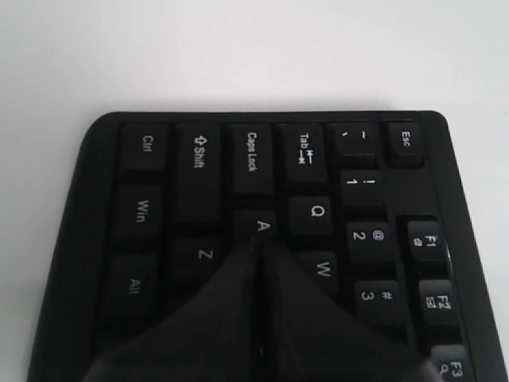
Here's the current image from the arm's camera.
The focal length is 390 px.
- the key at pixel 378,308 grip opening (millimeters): 14
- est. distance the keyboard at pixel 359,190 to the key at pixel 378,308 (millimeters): 39
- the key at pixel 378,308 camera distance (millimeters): 122
